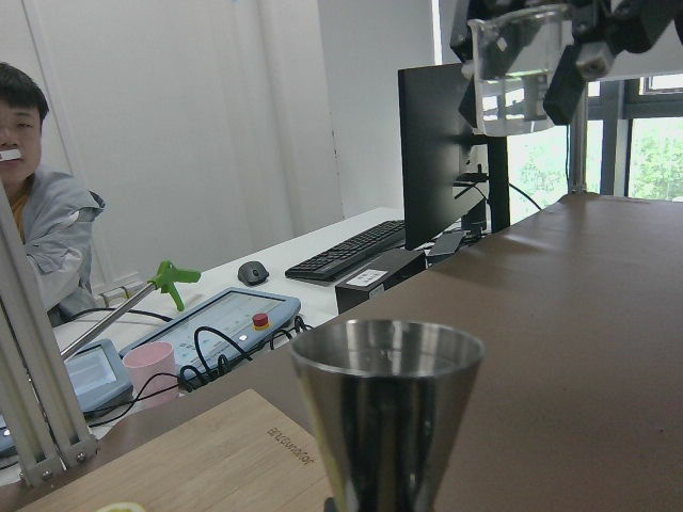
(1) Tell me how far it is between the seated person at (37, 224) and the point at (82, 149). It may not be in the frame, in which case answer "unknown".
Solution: About 1.20 m apart.
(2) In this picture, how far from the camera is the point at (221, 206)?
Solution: The camera is 2.76 m from the point at (221, 206).
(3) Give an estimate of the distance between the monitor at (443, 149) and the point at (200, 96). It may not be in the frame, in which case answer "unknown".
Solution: That's roughly 1.96 m.
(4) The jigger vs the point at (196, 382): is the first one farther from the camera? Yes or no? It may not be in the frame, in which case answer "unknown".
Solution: No
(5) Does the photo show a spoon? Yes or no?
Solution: No
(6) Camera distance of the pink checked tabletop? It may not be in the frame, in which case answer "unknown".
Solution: unknown
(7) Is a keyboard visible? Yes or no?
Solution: Yes
